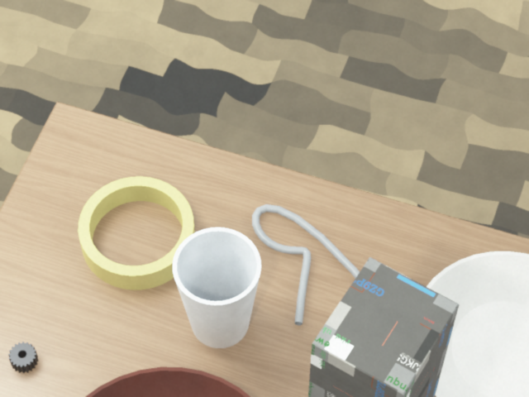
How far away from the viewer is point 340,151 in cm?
214.6

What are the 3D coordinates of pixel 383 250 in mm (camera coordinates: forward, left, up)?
(1115, -98, -43)

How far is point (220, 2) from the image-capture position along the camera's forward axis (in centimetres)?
230.9

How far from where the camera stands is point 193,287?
1.056 meters

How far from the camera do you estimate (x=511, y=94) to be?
220.6 centimetres

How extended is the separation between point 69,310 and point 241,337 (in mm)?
141

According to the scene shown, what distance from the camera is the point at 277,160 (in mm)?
2138

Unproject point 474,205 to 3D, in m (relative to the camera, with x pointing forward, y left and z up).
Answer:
(2.094, -0.324, -0.011)

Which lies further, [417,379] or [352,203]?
[352,203]

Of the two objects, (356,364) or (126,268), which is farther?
(126,268)

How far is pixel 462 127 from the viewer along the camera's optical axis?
2171mm

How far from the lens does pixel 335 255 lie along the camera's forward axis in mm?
1107

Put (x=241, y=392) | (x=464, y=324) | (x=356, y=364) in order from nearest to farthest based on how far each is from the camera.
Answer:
1. (x=356, y=364)
2. (x=241, y=392)
3. (x=464, y=324)

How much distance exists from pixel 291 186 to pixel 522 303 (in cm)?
21.6

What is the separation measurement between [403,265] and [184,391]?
0.714 feet

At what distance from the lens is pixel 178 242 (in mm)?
1091

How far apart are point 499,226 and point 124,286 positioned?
1.091 m
